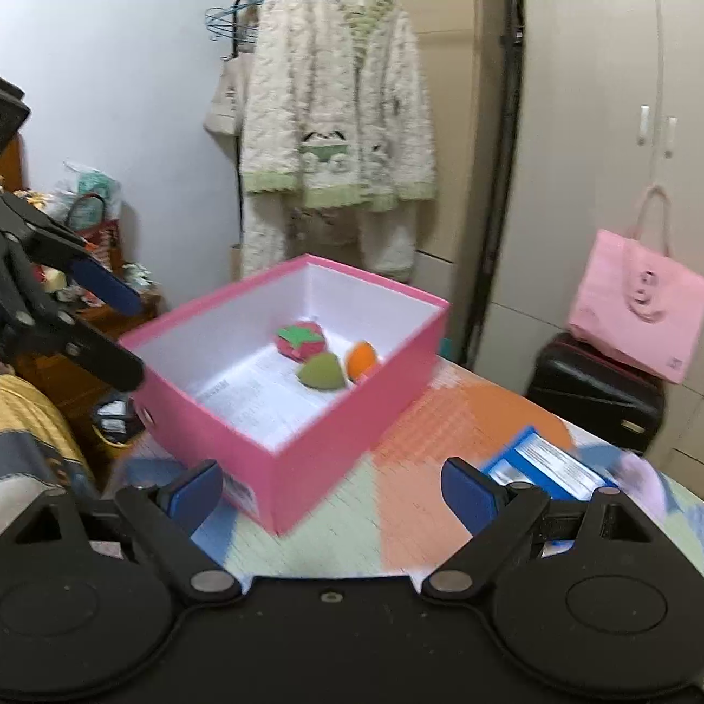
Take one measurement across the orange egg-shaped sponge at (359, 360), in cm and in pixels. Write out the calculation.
Real span ~ 4.2 cm
Opposite edges: (346, 372), (373, 348)
Apparent span = sqrt((373 - 346)**2 + (372 - 348)**2) = 36 px
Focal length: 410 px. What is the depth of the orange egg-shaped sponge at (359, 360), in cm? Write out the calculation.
Distance = focal length * real span / apparent span = 410 * 4.2 / 36 = 47.8 cm
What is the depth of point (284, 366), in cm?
50.4
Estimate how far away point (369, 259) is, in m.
1.280
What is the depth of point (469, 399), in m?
0.474
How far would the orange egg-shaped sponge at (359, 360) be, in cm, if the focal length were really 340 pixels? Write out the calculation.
Distance = focal length * real span / apparent span = 340 * 4.2 / 36 = 39.7 cm
